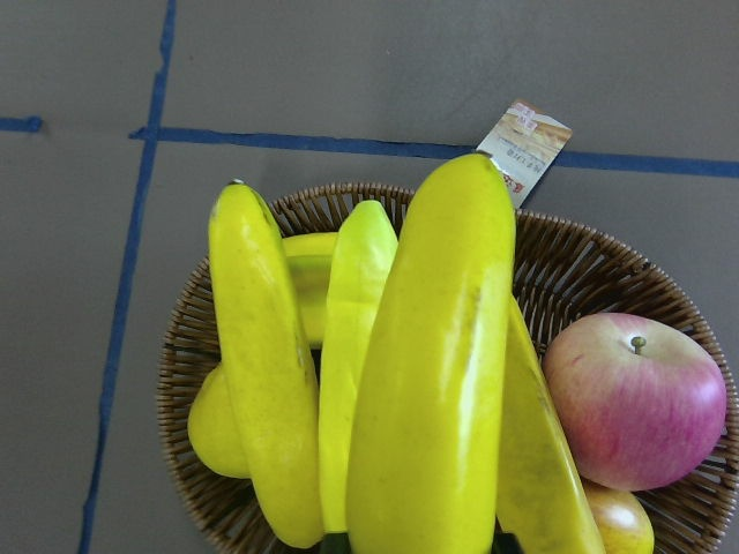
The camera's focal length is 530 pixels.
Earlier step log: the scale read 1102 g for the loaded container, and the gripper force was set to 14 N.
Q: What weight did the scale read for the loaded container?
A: 1102 g
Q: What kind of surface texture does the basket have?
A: It has a woven wicker texture.
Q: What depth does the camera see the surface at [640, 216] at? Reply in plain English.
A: Roughly 13.4 inches from the viewpoint.
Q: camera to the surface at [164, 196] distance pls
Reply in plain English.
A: The camera is 15.9 inches from the surface at [164, 196].
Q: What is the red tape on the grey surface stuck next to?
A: The tape on the grey surface is blue, not red, and it runs beside and behind the basket.
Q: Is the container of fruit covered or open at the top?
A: It is open at the top, with the items inside visible.
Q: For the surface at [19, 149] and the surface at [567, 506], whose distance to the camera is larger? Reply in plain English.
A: the surface at [19, 149]
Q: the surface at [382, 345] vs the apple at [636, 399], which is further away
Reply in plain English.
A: The apple at [636, 399], I'd say.
